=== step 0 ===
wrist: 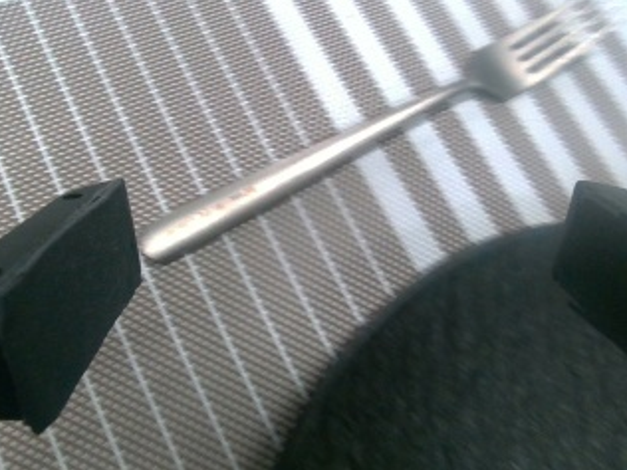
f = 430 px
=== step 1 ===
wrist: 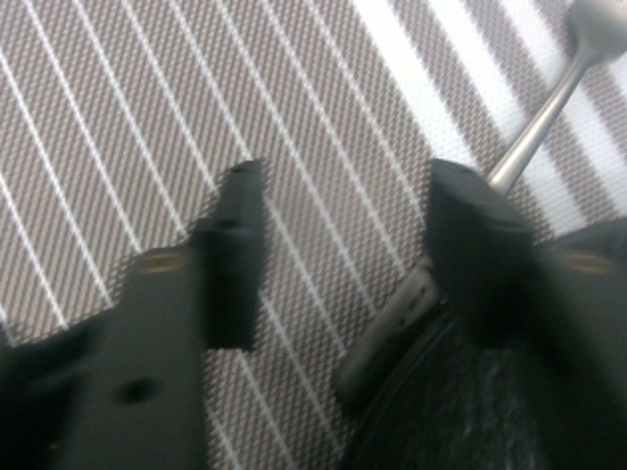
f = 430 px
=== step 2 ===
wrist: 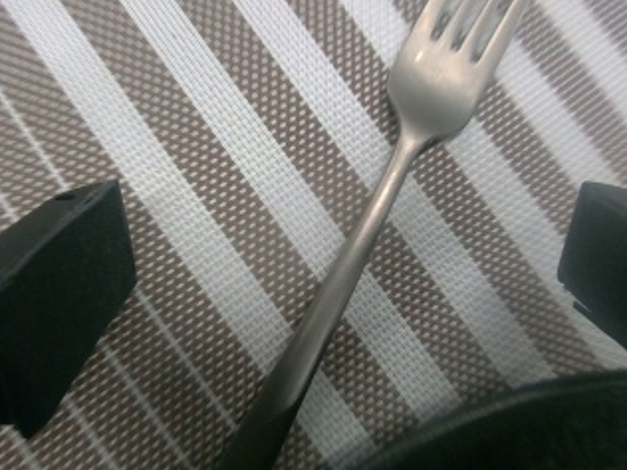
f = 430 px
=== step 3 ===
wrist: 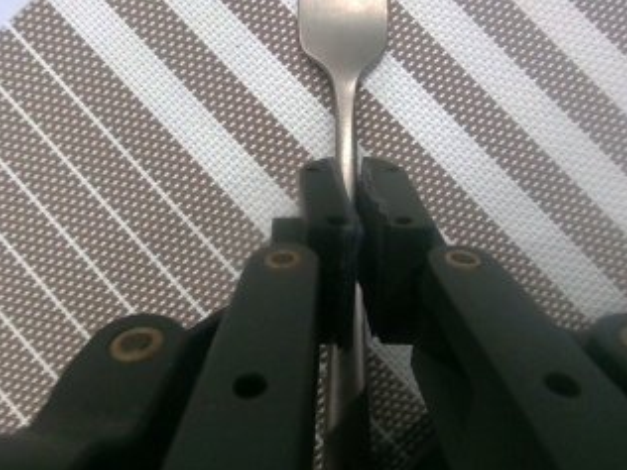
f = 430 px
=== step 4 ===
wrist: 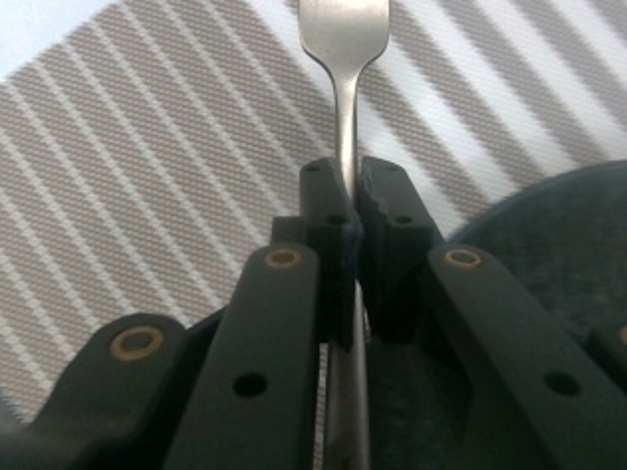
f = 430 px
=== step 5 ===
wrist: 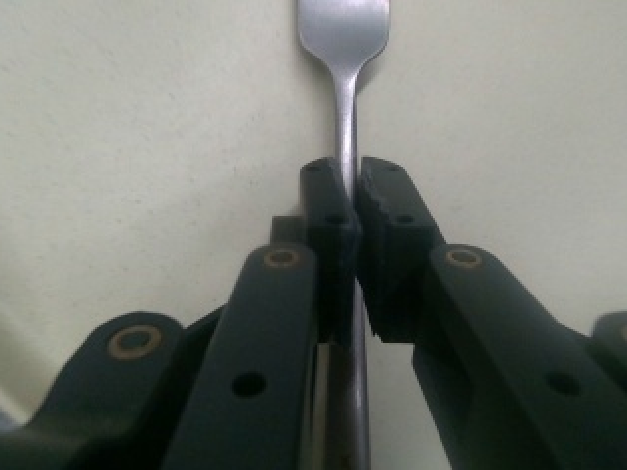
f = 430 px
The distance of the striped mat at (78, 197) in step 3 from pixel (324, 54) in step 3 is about 0.07 meters.
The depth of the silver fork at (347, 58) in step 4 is 0.11 meters.
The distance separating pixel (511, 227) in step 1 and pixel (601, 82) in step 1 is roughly 0.10 meters.
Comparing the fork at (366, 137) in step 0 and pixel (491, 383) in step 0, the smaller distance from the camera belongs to pixel (491, 383) in step 0.
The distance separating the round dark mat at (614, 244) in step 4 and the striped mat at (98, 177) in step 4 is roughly 0.17 meters.
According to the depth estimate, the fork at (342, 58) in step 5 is 0.11 meters from the camera.
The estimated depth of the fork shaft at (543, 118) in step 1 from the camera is 0.13 meters.
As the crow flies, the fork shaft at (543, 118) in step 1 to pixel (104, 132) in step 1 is 0.13 meters.
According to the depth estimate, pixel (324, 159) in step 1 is 0.12 meters from the camera.
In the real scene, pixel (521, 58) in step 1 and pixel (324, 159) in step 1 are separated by 0.07 meters, point to point.
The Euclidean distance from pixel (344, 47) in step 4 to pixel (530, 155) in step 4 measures 0.08 meters.
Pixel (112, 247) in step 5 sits 0.11 meters from the camera.
